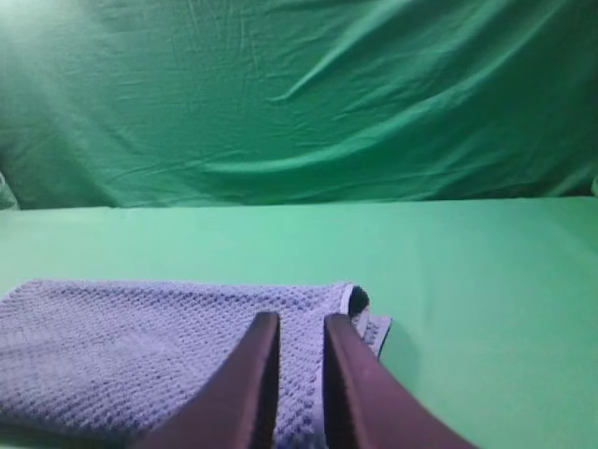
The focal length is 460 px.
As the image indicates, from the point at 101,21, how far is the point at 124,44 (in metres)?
0.055

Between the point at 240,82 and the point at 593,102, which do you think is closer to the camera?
the point at 593,102

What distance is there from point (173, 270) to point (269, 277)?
135 mm

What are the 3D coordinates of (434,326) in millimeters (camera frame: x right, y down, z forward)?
(121, 103, 416)

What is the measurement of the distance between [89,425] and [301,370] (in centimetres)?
15.5

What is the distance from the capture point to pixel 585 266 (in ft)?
1.566

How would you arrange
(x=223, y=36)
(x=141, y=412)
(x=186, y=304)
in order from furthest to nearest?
(x=223, y=36), (x=186, y=304), (x=141, y=412)

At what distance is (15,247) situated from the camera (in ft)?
2.445

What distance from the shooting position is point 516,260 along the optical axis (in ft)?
1.656

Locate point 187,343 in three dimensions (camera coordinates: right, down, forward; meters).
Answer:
(-0.096, 0.112, 0.396)

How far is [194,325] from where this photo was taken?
0.423 m

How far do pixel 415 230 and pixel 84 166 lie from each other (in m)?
0.654

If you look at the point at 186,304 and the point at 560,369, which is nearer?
the point at 560,369

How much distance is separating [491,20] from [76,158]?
76.2cm

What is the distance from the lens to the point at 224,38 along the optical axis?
0.742 m

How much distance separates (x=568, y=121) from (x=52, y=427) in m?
0.695

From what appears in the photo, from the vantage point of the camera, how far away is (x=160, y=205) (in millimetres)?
887

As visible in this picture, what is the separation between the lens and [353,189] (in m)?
0.771

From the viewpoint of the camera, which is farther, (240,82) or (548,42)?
(240,82)

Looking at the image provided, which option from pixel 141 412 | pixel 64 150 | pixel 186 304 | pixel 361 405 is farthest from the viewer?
pixel 64 150

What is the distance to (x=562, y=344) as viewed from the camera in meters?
0.375

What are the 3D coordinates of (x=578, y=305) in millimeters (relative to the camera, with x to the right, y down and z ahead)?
(252, 84, 418)

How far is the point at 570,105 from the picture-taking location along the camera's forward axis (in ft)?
2.093
